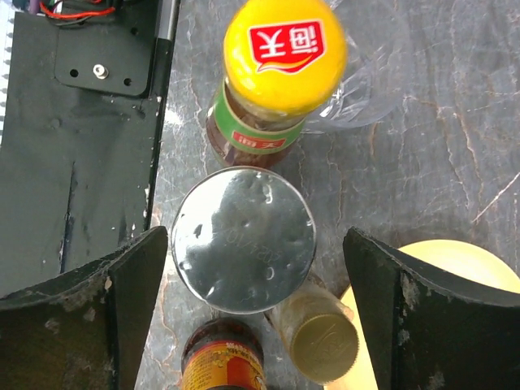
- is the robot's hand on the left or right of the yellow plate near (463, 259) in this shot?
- Left.
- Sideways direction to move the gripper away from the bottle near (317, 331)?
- Left.
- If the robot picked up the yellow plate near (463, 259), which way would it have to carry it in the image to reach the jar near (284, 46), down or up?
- Up.
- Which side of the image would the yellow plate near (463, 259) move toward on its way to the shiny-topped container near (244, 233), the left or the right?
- Left.
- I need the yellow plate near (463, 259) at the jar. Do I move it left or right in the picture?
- Left.
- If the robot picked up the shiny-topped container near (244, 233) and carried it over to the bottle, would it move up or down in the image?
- Down.
